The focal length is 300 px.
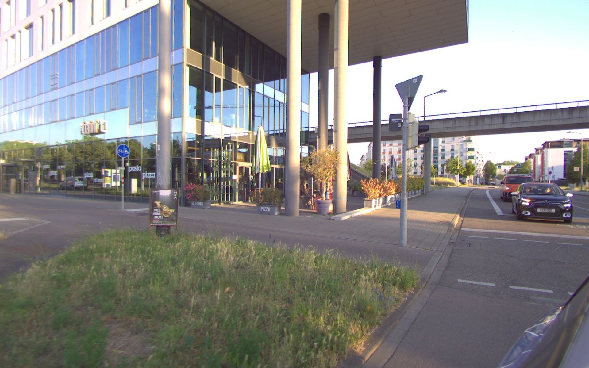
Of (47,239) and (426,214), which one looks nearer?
(47,239)

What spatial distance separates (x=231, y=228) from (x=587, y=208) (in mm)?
18966

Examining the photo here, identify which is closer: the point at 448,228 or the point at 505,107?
the point at 448,228

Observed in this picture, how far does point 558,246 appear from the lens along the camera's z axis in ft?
24.0

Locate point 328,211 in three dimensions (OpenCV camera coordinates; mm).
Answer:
(1783, 1368, 14195)

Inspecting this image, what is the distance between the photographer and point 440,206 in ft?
51.8

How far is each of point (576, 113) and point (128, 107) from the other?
3237cm

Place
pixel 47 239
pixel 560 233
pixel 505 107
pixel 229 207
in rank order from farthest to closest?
pixel 505 107
pixel 229 207
pixel 560 233
pixel 47 239

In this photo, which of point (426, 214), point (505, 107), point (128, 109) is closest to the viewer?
point (426, 214)

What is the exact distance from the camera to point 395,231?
28.8 feet

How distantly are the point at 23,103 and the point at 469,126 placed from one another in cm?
3965

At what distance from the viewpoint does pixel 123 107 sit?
1845cm

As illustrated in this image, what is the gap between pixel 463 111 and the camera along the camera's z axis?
2780cm

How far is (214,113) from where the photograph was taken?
17.4 m

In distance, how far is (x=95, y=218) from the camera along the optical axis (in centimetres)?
1021

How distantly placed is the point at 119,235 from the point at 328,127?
504 inches

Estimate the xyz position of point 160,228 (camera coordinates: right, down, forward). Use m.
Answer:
(-3.21, 1.15, 7.54)

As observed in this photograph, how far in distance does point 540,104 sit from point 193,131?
27561 millimetres

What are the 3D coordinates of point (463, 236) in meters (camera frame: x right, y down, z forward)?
(4.90, 1.54, 8.63)

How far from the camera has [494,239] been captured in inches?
321

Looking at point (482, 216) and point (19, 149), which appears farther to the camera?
point (19, 149)

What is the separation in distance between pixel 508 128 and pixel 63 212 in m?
32.3

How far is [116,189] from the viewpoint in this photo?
3240 centimetres
